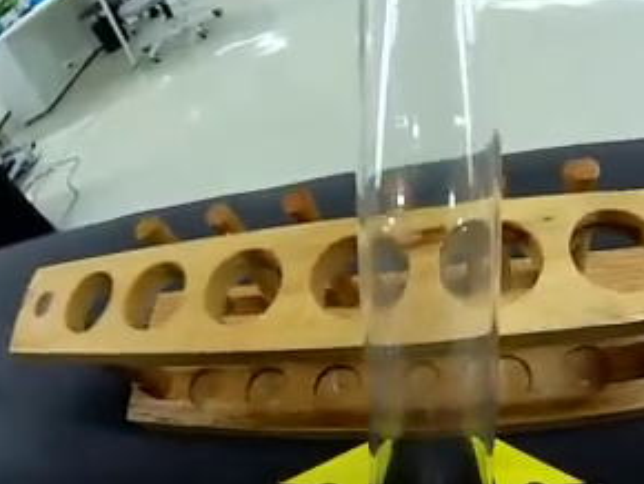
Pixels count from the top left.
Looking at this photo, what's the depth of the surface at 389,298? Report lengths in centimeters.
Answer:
8.6 centimeters
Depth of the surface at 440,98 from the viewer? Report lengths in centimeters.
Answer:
8.8 centimeters
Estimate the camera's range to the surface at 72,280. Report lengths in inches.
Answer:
5.8 inches
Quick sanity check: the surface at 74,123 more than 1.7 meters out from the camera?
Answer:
Yep
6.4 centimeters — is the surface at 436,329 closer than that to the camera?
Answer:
Nope
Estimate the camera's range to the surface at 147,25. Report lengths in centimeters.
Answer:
290.3 centimeters
